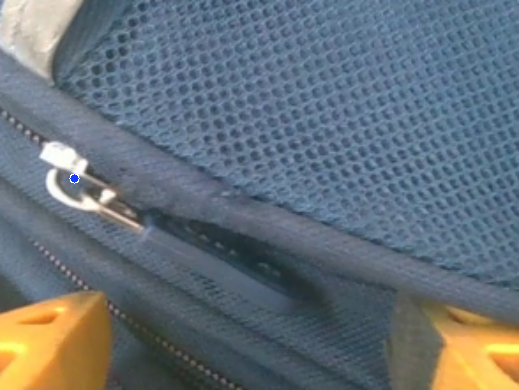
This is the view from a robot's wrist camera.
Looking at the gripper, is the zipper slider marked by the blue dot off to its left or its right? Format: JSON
{"estimate": "left"}
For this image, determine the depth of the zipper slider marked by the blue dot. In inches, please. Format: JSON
{"estimate_in": 3.4}
